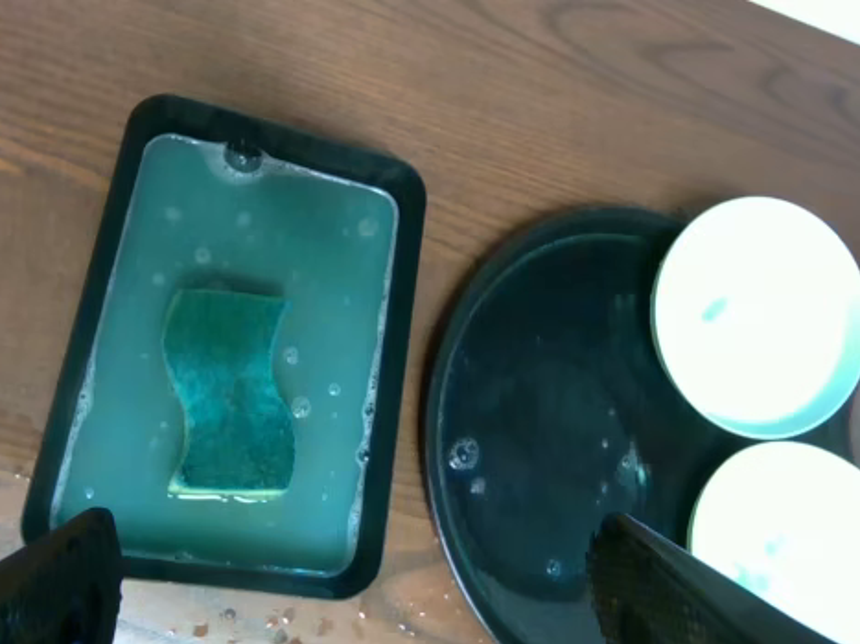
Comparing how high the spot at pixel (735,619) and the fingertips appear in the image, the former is lower.
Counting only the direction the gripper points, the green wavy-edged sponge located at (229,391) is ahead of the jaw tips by 22.4 centimeters.
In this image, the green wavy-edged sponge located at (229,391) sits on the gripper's left.
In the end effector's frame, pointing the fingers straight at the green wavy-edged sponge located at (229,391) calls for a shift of 7.3 centimeters left and 11.0 centimeters down.
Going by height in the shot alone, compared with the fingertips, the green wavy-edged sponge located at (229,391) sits higher.
